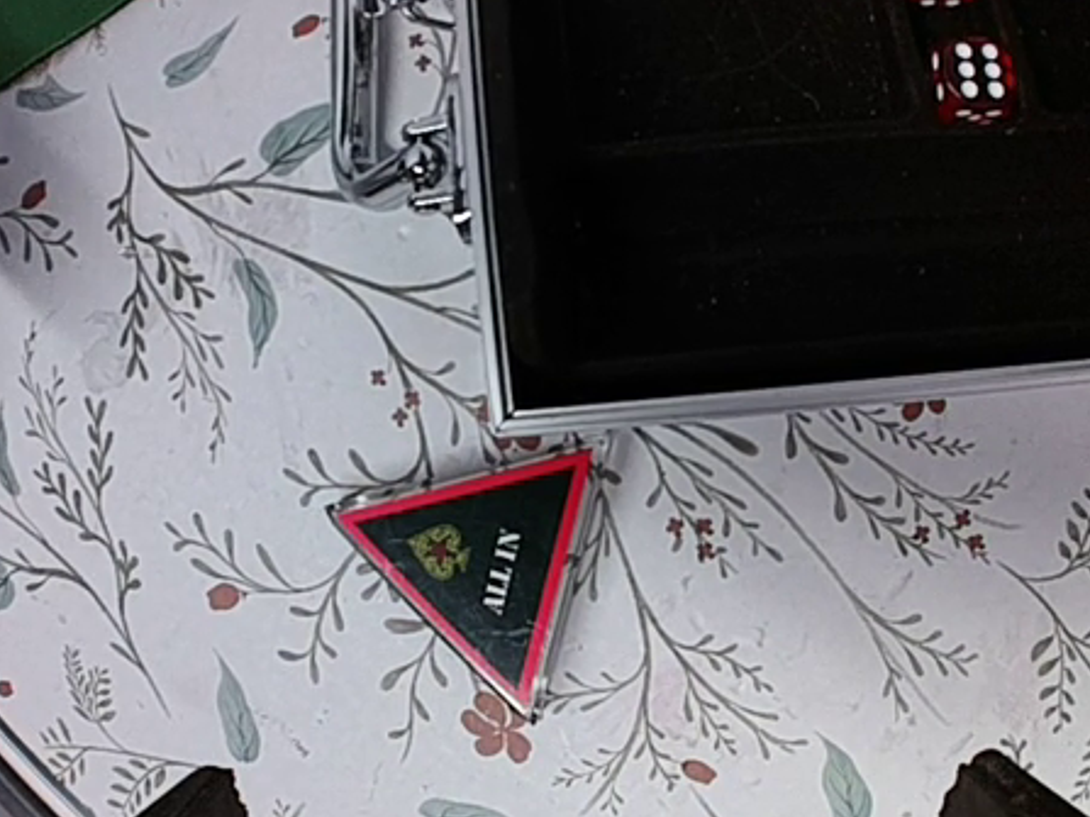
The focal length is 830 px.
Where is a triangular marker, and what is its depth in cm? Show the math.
Pixel: (476, 549)
Edge pixels: (461, 481), (513, 702)
Size in pixels = √((513 - 461)² + (702 - 481)²) = 227 px
True size ≈ 5.0 cm
Depth = focal length × true size / size in pixels = 830 × 5.0 / 227 = 18.3 cm
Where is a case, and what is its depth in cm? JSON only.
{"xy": [715, 201], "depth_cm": 16.6}
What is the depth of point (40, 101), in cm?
20.6
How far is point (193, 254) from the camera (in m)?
0.20
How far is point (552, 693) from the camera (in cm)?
18.4
